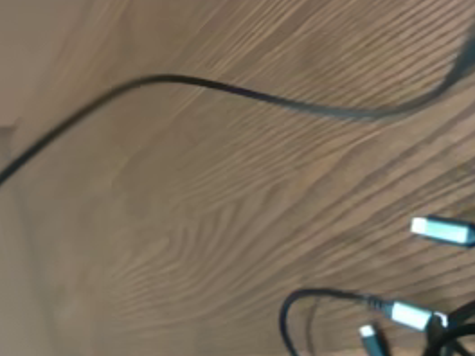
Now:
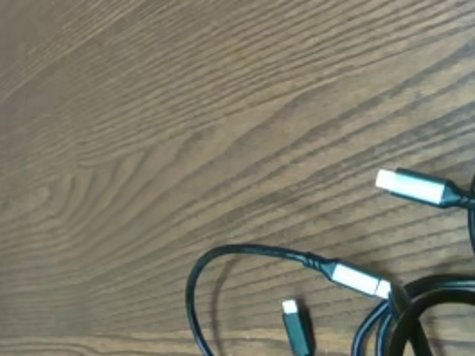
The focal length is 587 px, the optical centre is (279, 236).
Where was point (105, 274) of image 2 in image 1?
[219, 307]
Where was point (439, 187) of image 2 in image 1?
[463, 230]
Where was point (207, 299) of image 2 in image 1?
[303, 325]
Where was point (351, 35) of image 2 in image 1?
[386, 94]
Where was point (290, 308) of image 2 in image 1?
[367, 332]
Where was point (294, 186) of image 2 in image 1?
[358, 226]
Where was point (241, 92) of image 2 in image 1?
[306, 148]
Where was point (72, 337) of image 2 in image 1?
out of view
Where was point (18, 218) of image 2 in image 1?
[147, 263]
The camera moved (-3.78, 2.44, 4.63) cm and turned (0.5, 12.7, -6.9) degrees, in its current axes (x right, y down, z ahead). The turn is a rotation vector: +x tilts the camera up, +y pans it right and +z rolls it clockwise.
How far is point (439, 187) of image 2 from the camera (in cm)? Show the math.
Same point in image 1: (463, 230)
Lens distortion: small
Corrected for the turn = (463, 230) rotated by (-0.5, -12.7, 6.9) degrees = (327, 249)
Disparity in x = 327 - 439 = -112 px
Pixels from centre = 327 - 279 = 48 px
Depth = (focal length · move right - pixels from centre · move ahead) / disparity = (587 · (-3.78) - 48 · 4.63) / (-112) = (-2218.86 - 222.24) / (-112) = -2441.1 / (-112) = 21.8 cm
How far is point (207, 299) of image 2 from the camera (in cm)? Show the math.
Same point in image 1: (303, 325)
Lens distortion: small
Corrected for the turn = (303, 325) rotated by (-0.5, -12.7, 6.9) degrees = (160, 326)
Disparity in x = 160 - 207 = -47 px
Pixels from centre = 160 - 279 = -119 px
Depth = (focal length · move right - pixels from centre · move ahead) / disparity = (587 · (-3.78) - (-119) · 4.63) / (-47) = (-2218.86 - (-550.97)) / (-47) = -1667.89 / (-47) = 35.5 cm
